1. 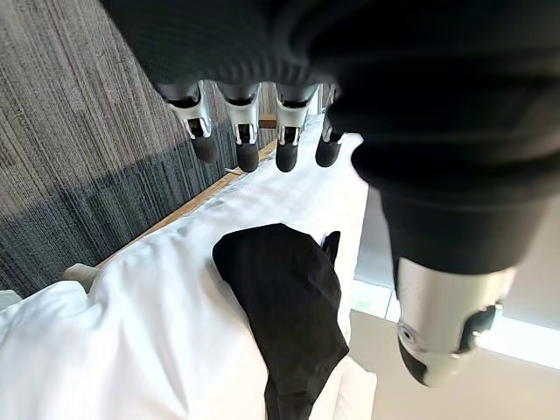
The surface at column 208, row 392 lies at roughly 0.29m from the camera.
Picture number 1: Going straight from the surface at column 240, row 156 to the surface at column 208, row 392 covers 0.25m.
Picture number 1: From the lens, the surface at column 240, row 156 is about 0.18m away.
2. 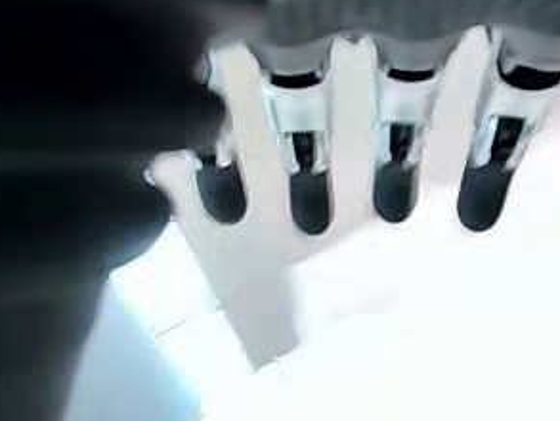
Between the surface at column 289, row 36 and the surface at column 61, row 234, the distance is 0.07m.
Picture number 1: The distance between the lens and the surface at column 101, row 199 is 0.71m.
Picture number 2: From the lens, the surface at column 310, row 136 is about 0.17m away.
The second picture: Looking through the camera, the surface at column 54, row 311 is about 0.06m away.
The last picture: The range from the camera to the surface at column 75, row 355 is 0.07m.
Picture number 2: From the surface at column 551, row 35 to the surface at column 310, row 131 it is 0.07m.
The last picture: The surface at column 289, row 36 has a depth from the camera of 0.12m.
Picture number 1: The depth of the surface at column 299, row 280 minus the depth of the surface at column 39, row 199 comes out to -0.16m.
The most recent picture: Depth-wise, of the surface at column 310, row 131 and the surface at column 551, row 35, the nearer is the surface at column 551, row 35.
